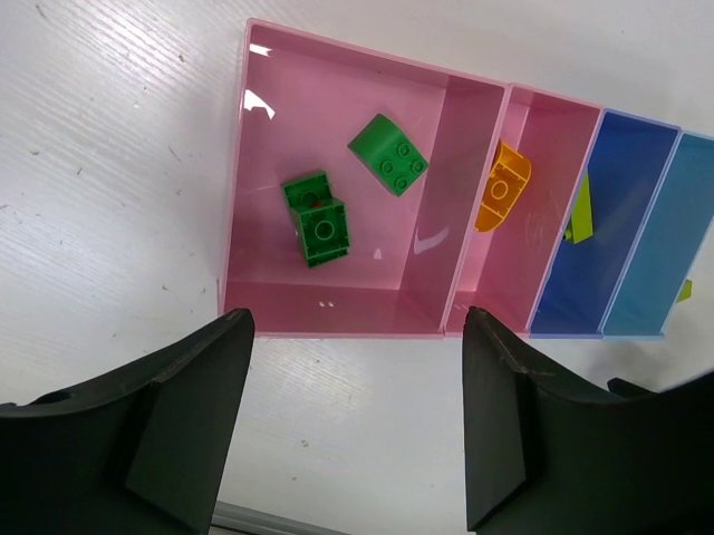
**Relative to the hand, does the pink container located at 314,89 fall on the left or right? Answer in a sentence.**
In this image, the pink container located at 314,89 sits on the gripper's left.

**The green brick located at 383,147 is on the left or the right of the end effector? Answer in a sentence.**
The side of the gripper that the green brick located at 383,147 is on is the right.

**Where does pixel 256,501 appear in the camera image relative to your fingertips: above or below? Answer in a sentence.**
Pixel 256,501 appears below the fingertips in the camera image.

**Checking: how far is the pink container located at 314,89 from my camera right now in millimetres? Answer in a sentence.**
The distance between the lens and the pink container located at 314,89 is 284 mm.

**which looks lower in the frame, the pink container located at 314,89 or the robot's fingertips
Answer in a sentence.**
The robot's fingertips are lower in the frame.

